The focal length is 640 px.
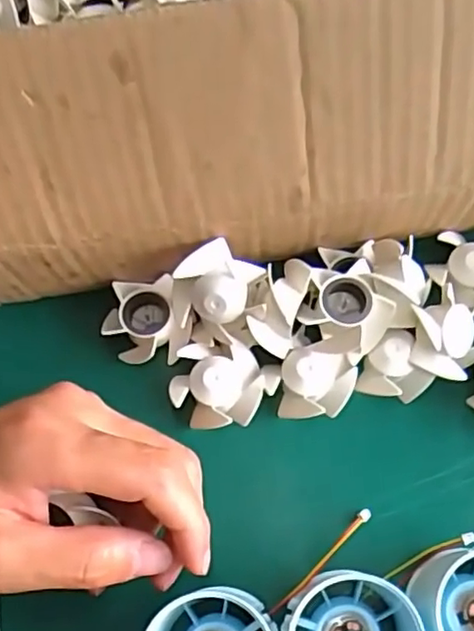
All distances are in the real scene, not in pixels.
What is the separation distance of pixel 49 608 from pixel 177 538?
0.09 meters

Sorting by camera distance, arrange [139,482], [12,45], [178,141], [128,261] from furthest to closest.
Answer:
[128,261]
[178,141]
[12,45]
[139,482]

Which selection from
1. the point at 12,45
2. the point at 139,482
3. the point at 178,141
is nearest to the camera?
the point at 139,482

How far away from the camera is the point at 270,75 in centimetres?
25.2

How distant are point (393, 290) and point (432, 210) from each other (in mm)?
40

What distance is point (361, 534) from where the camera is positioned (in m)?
0.28

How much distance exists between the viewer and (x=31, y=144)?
262 millimetres

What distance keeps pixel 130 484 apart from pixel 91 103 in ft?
0.47

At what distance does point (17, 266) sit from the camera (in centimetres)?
29.2

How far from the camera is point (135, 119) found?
0.26m

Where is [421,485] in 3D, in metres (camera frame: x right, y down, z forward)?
(0.087, 0.081, 0.287)

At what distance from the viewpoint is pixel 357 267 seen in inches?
11.76

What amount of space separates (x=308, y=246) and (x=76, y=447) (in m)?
0.15

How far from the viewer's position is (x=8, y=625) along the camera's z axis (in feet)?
0.90

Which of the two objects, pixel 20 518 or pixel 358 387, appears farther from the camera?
pixel 358 387

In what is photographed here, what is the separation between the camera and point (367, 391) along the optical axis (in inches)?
11.89

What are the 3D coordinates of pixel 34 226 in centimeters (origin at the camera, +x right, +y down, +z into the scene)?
(-8.2, -3.4, 27.6)

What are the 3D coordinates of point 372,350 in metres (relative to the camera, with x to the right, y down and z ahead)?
(0.065, 0.018, 0.299)

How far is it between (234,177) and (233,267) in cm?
3.6

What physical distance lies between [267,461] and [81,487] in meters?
0.11

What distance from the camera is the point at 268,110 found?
0.850ft

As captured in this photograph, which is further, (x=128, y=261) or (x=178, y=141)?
(x=128, y=261)

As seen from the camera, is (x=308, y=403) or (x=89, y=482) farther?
(x=308, y=403)
